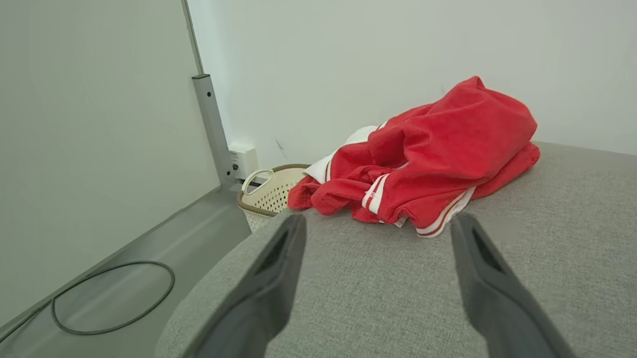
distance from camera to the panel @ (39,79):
65 cm
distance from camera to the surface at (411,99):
72 cm
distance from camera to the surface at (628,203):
29 cm
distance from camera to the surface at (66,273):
74 cm
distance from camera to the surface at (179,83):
86 cm
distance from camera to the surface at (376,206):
30 cm
